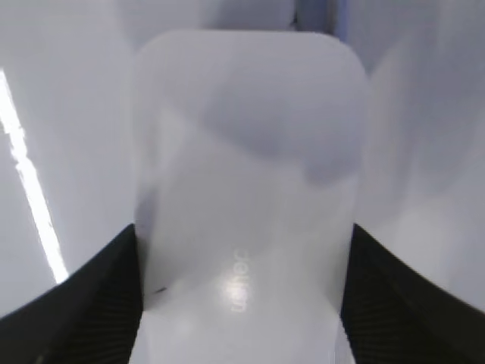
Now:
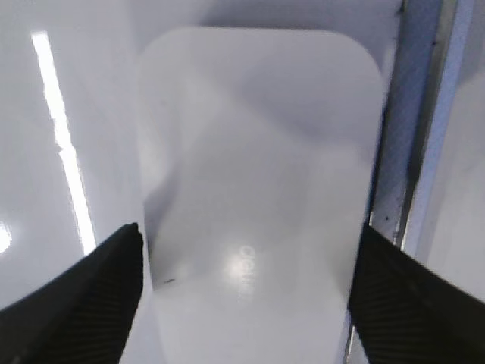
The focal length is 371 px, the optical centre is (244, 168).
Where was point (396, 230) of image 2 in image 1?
hidden
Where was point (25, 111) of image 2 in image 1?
out of view
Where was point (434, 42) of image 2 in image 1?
hidden
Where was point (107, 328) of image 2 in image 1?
on the gripper
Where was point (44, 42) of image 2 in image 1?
out of view
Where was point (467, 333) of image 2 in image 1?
on the gripper
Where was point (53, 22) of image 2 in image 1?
out of view
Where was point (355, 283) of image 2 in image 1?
on the gripper
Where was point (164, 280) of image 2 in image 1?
moved
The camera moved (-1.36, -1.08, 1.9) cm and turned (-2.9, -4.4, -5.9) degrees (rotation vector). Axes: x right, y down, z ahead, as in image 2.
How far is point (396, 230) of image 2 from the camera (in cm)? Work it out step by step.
In image 1: hidden, so can't triangulate
Estimated depth ~ 14.0 cm
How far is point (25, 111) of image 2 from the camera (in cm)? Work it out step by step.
In image 1: out of view, so can't triangulate
Estimated depth ~ 13.9 cm
